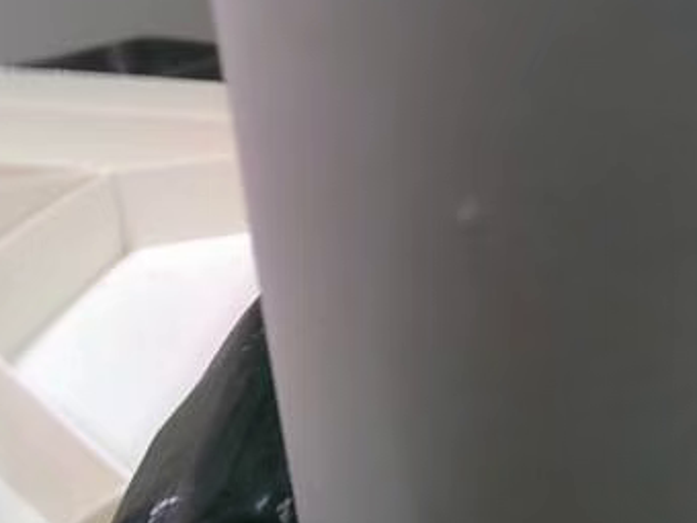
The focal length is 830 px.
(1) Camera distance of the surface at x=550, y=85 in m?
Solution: About 0.044 m.
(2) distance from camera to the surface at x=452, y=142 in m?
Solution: About 0.048 m.
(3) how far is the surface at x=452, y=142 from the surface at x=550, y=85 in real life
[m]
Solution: About 0.007 m.
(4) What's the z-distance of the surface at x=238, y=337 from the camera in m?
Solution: About 0.075 m.
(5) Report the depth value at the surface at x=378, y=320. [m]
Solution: About 0.056 m.
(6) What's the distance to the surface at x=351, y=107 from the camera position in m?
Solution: About 0.050 m.
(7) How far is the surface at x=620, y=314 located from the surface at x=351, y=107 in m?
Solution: About 0.021 m.
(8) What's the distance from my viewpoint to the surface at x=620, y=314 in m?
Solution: About 0.049 m.
